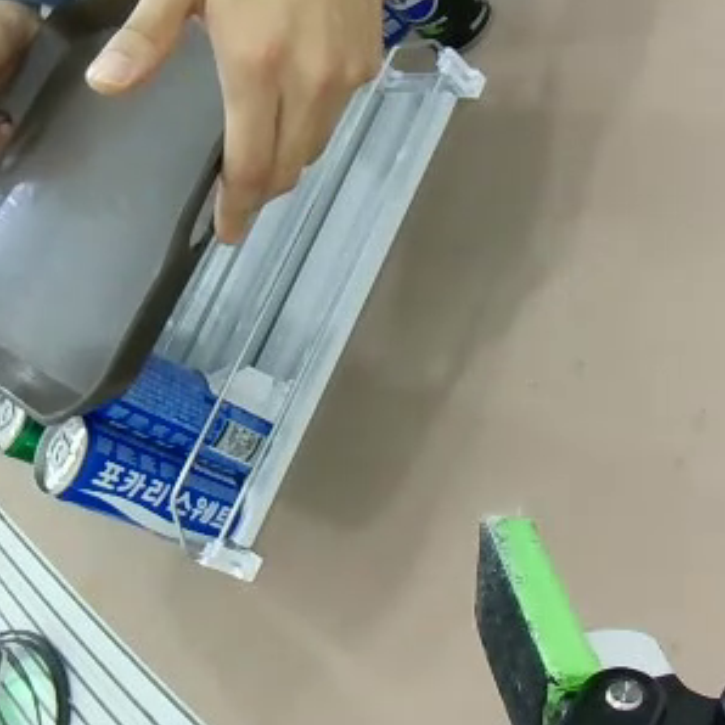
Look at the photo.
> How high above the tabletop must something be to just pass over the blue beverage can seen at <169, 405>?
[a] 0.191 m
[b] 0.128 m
[b]
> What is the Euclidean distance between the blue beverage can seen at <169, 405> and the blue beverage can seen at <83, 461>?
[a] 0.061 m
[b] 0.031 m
[a]
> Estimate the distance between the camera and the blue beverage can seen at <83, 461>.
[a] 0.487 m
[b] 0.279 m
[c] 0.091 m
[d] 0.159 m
[a]
